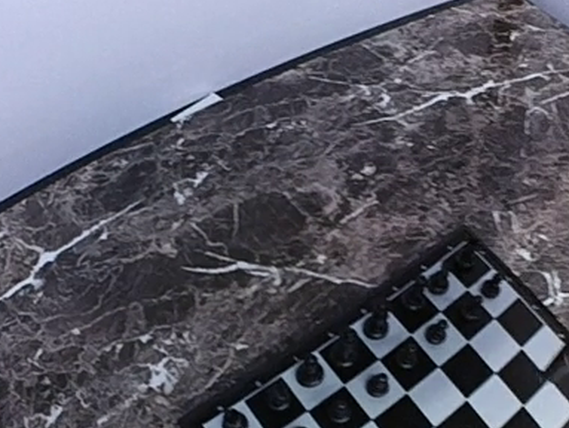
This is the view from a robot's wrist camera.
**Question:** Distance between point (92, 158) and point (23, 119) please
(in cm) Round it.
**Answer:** 9 cm.

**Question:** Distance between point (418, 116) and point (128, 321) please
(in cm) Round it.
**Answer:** 35 cm.

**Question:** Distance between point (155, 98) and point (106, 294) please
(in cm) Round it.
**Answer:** 23 cm.

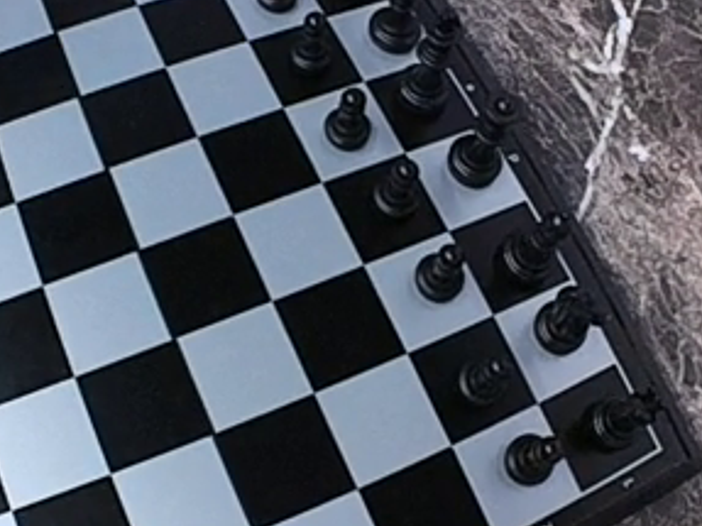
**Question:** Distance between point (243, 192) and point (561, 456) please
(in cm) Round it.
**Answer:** 13 cm.

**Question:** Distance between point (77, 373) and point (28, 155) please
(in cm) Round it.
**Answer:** 8 cm.

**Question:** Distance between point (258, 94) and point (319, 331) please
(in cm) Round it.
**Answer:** 9 cm.

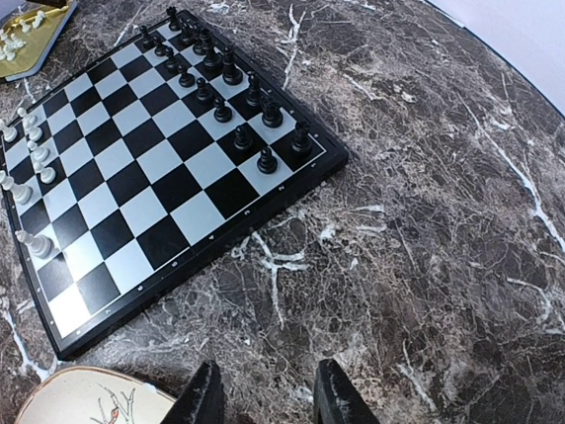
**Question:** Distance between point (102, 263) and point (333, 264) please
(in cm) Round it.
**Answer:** 18 cm.

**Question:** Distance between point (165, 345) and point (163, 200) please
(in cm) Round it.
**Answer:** 11 cm.

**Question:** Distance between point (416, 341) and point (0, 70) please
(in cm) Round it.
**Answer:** 63 cm.

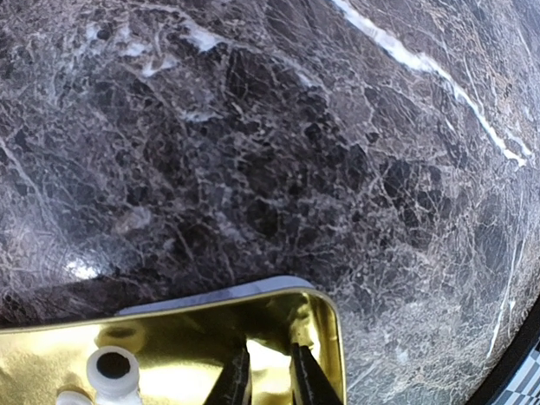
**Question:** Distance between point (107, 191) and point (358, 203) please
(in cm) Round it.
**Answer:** 8 cm.

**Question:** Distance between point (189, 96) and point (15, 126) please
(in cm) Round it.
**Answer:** 6 cm.

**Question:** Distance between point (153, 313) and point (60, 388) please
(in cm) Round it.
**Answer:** 6 cm.

